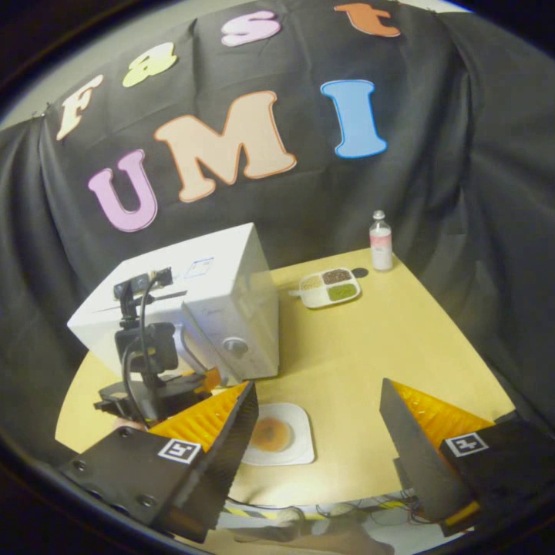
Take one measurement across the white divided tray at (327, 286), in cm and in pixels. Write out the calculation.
True span: about 16.9 cm
Edges: (299, 294), (357, 281)
Apparent span = sqrt((357 - 299)^2 + (294 - 281)^2) = 59 px
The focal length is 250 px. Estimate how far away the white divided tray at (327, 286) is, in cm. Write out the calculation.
Depth = focal length * true span / apparent span = 250 * 16.9 / 59 = 71.6 cm
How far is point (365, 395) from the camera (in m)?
0.391
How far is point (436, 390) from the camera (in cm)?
35.6
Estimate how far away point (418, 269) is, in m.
0.907
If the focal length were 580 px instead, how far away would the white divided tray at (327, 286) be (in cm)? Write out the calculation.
Depth = focal length * true span / apparent span = 580 * 16.9 / 59 = 166.1 cm
